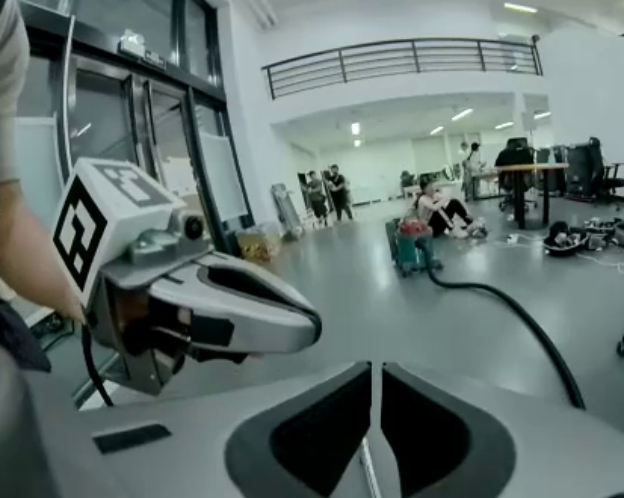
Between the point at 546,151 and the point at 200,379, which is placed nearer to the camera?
the point at 200,379

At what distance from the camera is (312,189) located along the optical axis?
20.587 ft

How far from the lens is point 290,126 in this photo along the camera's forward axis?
16.282 ft

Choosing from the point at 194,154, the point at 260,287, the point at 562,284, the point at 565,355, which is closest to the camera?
the point at 260,287

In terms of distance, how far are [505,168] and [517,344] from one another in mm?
2033

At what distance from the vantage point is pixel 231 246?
329.0 cm

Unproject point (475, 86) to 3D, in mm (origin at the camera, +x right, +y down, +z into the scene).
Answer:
(3104, -3428, 3300)

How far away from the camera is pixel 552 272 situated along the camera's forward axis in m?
1.066

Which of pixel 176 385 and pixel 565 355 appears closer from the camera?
pixel 565 355

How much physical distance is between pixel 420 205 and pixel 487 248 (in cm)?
96.3

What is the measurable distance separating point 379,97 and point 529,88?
3.454 m

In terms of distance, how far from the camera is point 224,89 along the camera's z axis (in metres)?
3.378

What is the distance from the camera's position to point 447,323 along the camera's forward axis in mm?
1086

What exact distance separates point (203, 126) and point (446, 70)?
4.557m

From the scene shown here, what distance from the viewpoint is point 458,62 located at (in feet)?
10.852

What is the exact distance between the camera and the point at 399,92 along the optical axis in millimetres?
3767

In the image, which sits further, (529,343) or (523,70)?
(523,70)

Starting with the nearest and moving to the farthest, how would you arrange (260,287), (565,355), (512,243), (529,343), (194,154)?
1. (260,287)
2. (565,355)
3. (529,343)
4. (512,243)
5. (194,154)

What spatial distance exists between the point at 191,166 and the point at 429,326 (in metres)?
3.030

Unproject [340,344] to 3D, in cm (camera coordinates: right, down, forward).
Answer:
(14.8, 55.0, 124.5)

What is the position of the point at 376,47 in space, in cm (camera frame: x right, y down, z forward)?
(107.7, -417.2, 368.5)

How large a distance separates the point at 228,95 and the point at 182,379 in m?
3.909

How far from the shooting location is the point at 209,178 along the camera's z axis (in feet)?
10.004
